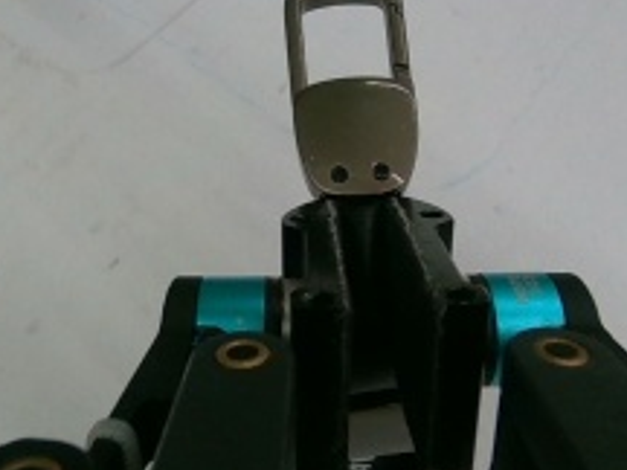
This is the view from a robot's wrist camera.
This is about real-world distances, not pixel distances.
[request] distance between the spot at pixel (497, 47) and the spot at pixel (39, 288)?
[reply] 7.4 in
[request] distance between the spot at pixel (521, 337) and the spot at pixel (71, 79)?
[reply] 8.3 in
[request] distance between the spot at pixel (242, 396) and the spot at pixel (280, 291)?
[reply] 1.1 in
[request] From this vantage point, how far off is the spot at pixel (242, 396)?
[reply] 2.5 in
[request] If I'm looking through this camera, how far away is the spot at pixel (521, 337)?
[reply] 2.9 in
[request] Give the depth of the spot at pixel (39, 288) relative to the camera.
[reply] 8.1 in
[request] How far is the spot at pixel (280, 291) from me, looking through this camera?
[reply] 3.5 in
